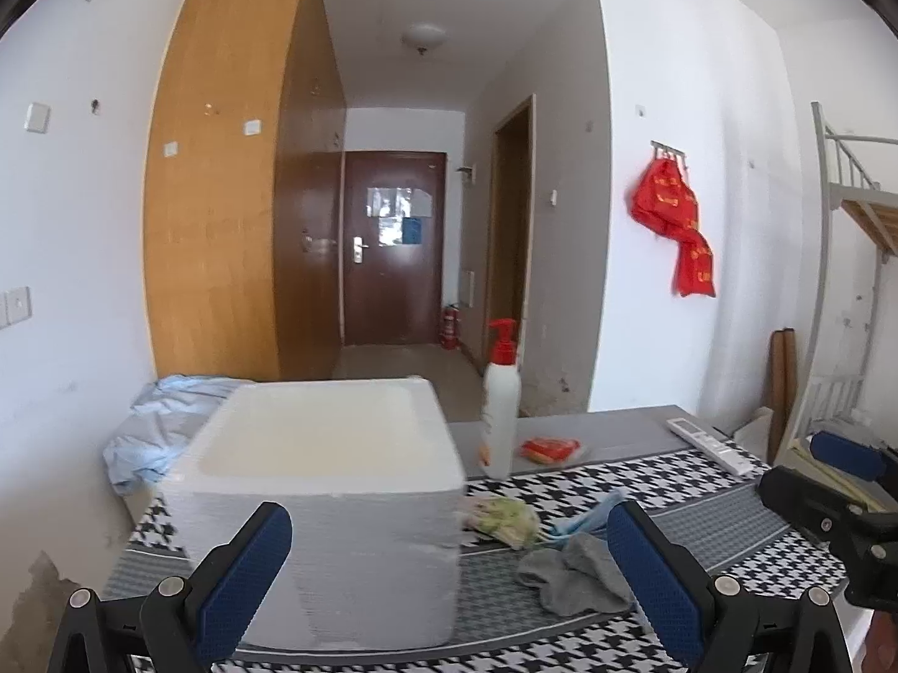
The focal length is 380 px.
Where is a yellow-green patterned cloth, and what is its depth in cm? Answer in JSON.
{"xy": [505, 517], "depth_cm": 36.9}
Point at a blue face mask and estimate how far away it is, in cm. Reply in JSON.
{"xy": [582, 517], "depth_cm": 35.7}
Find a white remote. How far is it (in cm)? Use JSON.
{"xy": [713, 446], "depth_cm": 51.4}
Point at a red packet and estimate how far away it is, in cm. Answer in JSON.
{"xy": [551, 449], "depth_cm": 50.9}
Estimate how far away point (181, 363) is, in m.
1.28
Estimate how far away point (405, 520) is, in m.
0.20
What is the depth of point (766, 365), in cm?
173.1
